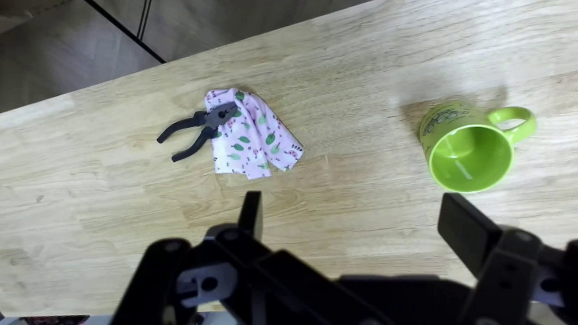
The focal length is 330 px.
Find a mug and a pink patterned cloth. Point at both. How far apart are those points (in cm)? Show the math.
Mug: pixel (468, 147), depth ≈ 44.7 cm
Pink patterned cloth: pixel (254, 140), depth ≈ 50.5 cm
Difference across the image ≈ 29.6 cm
Depth difference = 50.5 − 44.7 = 5.8 cm
Straight-line distance = √(difference across the image² + depth difference²) = √(29.6² + 5.8²) = 30.2 cm
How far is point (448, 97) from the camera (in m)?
0.433
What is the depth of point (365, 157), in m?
0.495
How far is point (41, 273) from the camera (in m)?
0.807
